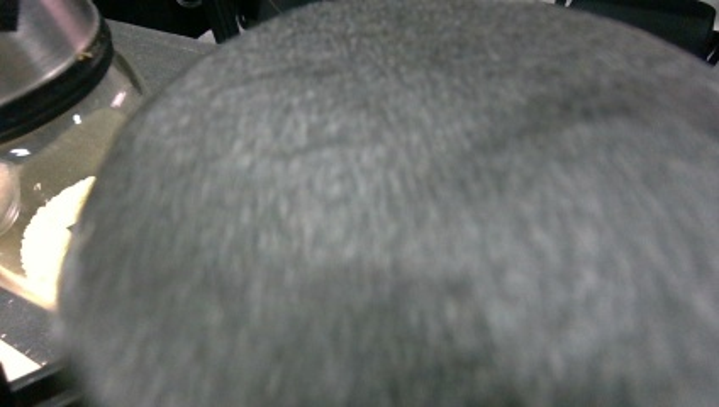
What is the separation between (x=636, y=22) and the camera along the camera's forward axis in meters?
1.109

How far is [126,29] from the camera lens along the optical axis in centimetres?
27.8

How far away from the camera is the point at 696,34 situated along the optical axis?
1.056 metres

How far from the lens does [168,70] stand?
0.795 ft
